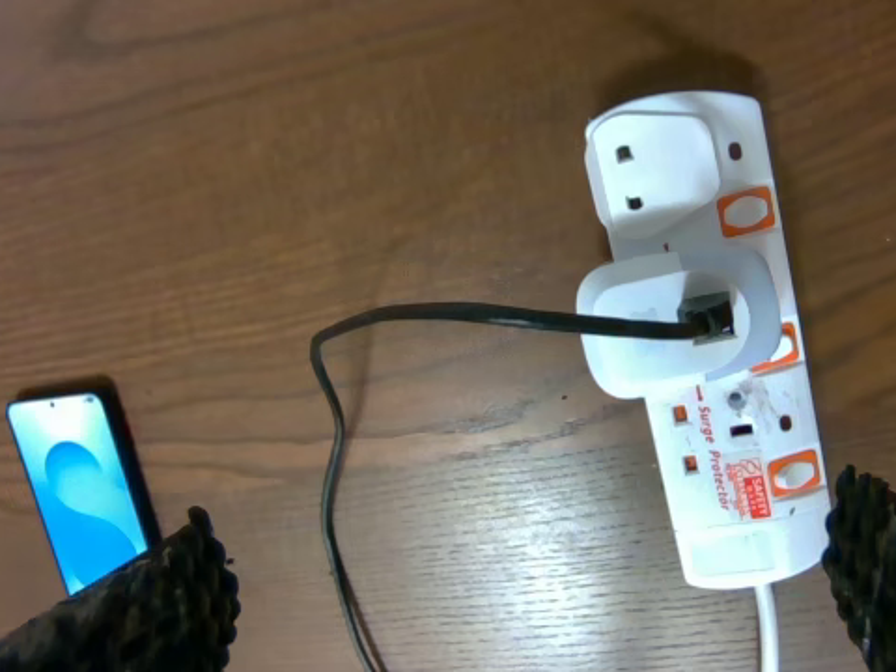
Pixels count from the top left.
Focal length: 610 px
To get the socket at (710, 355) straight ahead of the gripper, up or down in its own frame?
Down.

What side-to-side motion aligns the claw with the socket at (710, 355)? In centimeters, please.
Right 6.9 centimeters.

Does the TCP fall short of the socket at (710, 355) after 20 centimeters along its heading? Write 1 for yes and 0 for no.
0

